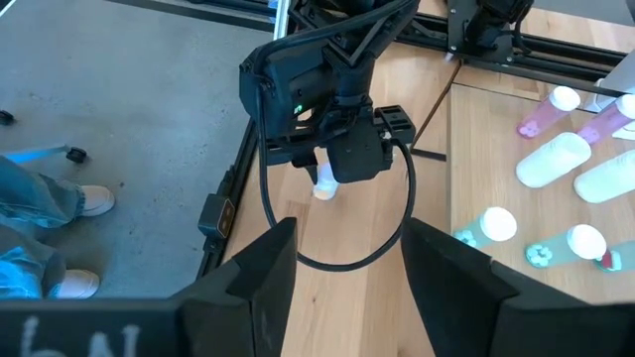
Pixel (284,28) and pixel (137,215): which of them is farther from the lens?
Pixel (137,215)

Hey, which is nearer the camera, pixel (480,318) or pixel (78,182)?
Pixel (480,318)

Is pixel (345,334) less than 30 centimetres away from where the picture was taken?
No

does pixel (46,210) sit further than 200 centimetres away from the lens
No

